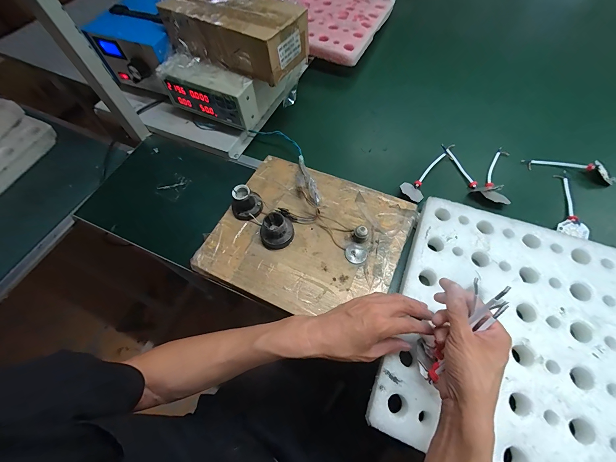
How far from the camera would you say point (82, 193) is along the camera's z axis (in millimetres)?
607

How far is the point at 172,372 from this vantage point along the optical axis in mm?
357

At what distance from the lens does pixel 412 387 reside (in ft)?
1.19

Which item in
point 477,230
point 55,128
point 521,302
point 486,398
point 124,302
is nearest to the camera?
point 486,398

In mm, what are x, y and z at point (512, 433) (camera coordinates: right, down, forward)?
(251, 248, 334)

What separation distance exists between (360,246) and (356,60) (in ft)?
1.73

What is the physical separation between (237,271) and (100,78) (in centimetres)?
51.2

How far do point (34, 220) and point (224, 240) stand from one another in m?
0.45

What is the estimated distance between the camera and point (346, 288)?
0.45 metres

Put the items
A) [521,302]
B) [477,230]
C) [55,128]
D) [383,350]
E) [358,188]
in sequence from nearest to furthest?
[383,350], [521,302], [477,230], [358,188], [55,128]

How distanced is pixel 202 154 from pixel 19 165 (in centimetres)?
41.2

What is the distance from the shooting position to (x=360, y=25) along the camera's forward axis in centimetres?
73.8

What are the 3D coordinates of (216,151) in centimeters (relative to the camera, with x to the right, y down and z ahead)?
(-20.7, -18.0, 61.8)

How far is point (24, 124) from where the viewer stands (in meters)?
0.64

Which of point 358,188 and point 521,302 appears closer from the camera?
point 521,302

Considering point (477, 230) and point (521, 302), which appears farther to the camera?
point (477, 230)

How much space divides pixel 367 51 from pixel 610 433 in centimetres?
88.9

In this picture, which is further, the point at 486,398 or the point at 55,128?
the point at 55,128

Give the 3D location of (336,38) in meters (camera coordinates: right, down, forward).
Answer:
(0.075, -0.501, 0.711)

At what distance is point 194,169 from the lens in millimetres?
622

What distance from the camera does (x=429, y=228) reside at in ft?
1.52

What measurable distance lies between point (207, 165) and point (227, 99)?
0.15 meters

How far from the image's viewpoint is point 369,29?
0.74 meters
